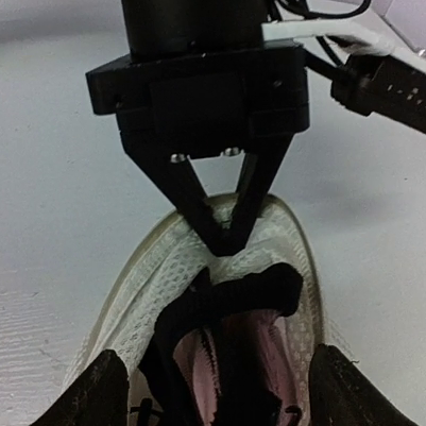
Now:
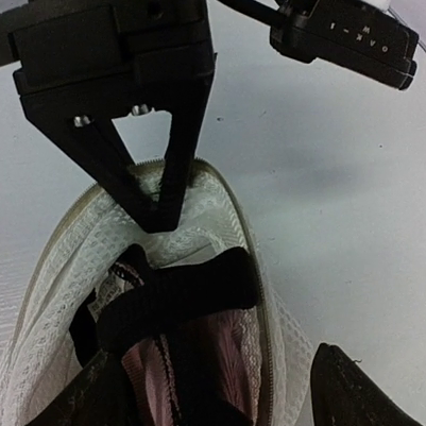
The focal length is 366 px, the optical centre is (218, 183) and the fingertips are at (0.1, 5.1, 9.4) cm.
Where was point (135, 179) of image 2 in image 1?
[210, 208]
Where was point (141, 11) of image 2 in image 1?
[265, 79]
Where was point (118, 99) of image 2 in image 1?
[218, 143]
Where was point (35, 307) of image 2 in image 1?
[115, 320]
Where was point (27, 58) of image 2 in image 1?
[157, 107]
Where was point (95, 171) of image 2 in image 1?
[179, 201]
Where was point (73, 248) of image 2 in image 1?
[153, 268]
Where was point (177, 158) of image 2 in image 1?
[254, 193]
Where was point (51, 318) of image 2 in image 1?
[138, 330]
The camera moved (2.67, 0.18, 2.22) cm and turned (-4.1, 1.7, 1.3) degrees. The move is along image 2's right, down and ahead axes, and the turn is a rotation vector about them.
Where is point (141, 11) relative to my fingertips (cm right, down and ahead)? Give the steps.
In image 1: (265, 79)
Lens distortion: too large to triangulate
Estimated depth: about 7.4 cm
Right of the camera: about -1.7 cm
Down from the camera: about -3.9 cm
Offset = (right, down, depth) - fingertips = (-1.7, -3.9, 7.4) - (0.1, 5.1, 9.4) = (-1.8, -9.0, -2.0) cm
Would closing now pinch that exact spot? no
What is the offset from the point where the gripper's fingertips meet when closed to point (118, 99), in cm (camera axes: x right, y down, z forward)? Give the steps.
In image 1: (218, 143)
Lens distortion: small
Without the rotation = (218, 143) rotated by (4.1, -1.7, -1.3) degrees = (206, 116)
Disparity in x = 206 - 118 = 88 px
Pixels from centre = 206 - 218 = -12 px
Depth = (focal length * move right - pixels from centre * move ahead) / disparity = (366 * 2.67 - (-12) * 2.22) / 88 = (977.22 - (-26.64)) / 88 = 1003.86 / 88 = 11.4 cm
Right of the camera: about -3.2 cm
Down from the camera: about -2.8 cm
Offset = (right, down, depth) - fingertips = (-3.2, -2.8, 11.4) - (0.1, 5.1, 9.4) = (-3.3, -7.9, 2.0) cm
Would closing now pinch that exact spot? no
